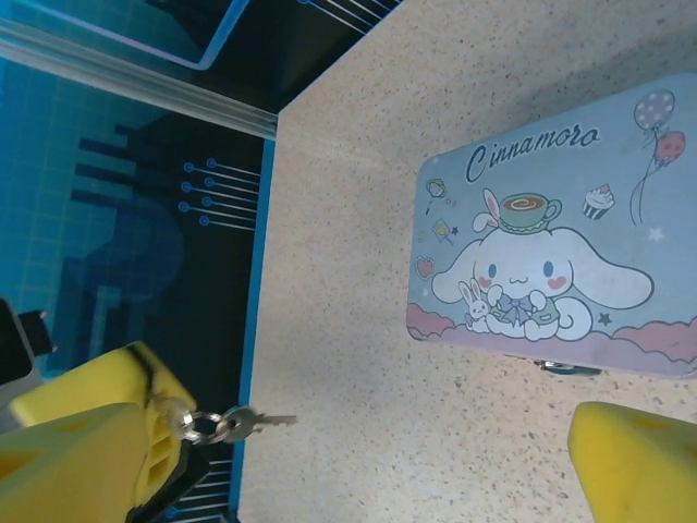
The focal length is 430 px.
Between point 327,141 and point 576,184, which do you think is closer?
point 576,184

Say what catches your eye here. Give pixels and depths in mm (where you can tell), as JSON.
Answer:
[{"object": "tiny padlock", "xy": [566, 368]}, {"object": "speckled beige desk", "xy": [349, 218], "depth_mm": 528}, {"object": "thin silvery metal key", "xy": [261, 420]}]

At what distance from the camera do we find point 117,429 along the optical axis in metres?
0.084

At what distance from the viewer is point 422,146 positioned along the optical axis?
1.417ft

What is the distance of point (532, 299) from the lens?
8.75 inches

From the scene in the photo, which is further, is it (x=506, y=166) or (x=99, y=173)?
(x=99, y=173)

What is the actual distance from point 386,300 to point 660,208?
29.0 centimetres

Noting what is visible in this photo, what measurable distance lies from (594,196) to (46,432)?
0.221 m

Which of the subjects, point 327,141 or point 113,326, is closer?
point 327,141

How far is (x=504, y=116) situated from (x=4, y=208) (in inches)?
27.29

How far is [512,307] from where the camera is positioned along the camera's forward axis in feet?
0.760

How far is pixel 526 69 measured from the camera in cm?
33.7

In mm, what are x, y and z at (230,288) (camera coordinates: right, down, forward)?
(-224, 42, 800)

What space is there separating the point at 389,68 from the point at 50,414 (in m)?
0.484

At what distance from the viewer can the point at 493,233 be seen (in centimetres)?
24.8

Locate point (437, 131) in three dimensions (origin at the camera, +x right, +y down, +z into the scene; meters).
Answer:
(0.085, -0.131, 0.414)

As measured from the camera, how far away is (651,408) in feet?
0.767

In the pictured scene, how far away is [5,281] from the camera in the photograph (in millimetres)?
618
